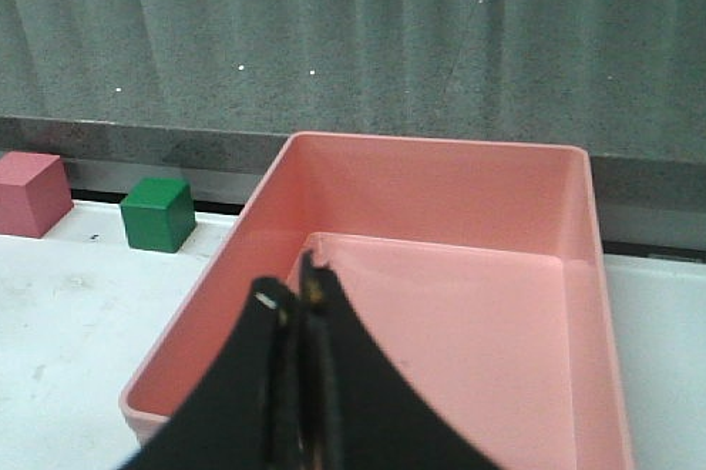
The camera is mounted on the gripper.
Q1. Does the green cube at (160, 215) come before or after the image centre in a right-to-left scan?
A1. After

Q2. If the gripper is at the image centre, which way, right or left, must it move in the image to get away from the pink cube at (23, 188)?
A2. Right

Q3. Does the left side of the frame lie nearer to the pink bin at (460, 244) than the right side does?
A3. No

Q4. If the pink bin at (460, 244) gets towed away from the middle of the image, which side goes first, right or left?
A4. Right

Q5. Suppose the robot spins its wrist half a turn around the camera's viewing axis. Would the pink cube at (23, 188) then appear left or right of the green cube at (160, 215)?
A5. Right

